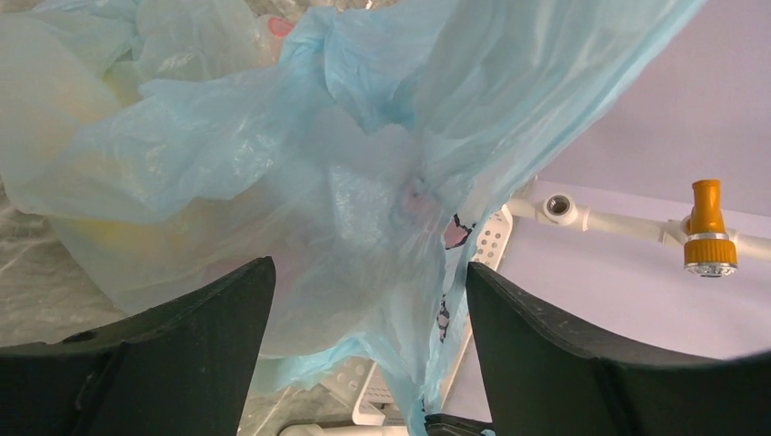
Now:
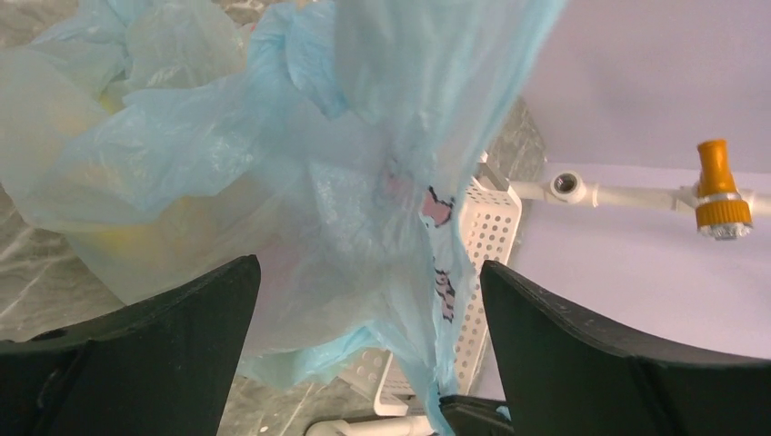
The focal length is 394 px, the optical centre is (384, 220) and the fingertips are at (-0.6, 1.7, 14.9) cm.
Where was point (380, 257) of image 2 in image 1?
[391, 275]
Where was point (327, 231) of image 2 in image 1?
[341, 244]
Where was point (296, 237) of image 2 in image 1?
[304, 247]
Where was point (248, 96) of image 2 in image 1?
[279, 99]
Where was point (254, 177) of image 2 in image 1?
[267, 182]
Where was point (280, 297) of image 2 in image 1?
[280, 305]
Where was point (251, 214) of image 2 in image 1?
[259, 220]
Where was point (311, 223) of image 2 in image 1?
[322, 234]
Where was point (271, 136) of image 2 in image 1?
[292, 142]
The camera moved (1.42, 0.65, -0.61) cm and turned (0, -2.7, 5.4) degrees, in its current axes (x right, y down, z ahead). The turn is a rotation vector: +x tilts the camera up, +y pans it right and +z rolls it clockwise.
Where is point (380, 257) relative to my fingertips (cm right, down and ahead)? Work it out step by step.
In image 1: (391, 275)
Lens distortion: small
Without the rotation = (391, 275) rotated by (0, 2.7, -5.4) degrees = (415, 273)
Shift in x = 415 - 380 = 35 px
Pixels from centre = 415 - 384 = 31 px
Depth = (focal length * move right - pixels from centre * move ahead) / shift = (394 * 1.42 - 31 * (-0.61)) / 35 = (559.48 - (-18.91)) / 35 = 578.39 / 35 = 16.5 cm
Right of the camera = (x - centre x) * depth / focal length = (380 - 384) * 16.5 / 394 = -0.2 cm
Down from the camera = (y - centre y) * depth / focal length = (257 - 220) * 16.5 / 394 = 1.5 cm
From the fingertips = (right, down, depth) - fingertips = (-0.2, 1.5, 16.5) - (-0.6, 1.7, 14.9) = (0.4, -0.2, 1.6) cm
If I closed now, would that point be between the fingertips? maybe
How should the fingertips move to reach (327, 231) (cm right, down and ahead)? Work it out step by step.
In image 1: (341, 244)
Lens distortion: small
Without the rotation = (341, 244) rotated by (0, 2.7, -5.4) degrees = (362, 247)
Shift in x = 362 - 327 = 35 px
Pixels from centre = 362 - 384 = -22 px
Depth = (focal length * move right - pixels from centre * move ahead) / shift = (394 * 1.42 - (-22) * (-0.61)) / 35 = (559.48 - 13.42) / 35 = 546.06 / 35 = 15.6 cm
Right of the camera = (x - centre x) * depth / focal length = (327 - 384) * 15.6 / 394 = -2.3 cm
Down from the camera = (y - centre y) * depth / focal length = (231 - 220) * 15.6 / 394 = 0.4 cm
From the fingertips = (right, down, depth) - fingertips = (-2.3, 0.4, 15.6) - (-0.6, 1.7, 14.9) = (-1.7, -1.3, 0.7) cm
If I closed now, would that point be between the fingertips? maybe
